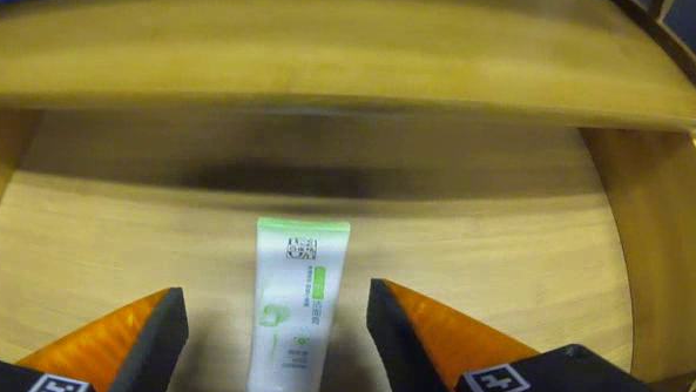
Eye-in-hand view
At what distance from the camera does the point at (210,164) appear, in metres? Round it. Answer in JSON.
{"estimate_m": 0.25}
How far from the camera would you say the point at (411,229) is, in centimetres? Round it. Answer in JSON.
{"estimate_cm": 25}
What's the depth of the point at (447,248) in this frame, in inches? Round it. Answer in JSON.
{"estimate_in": 10}
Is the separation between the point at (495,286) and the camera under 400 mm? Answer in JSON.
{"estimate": true}
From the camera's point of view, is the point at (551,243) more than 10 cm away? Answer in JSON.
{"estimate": true}
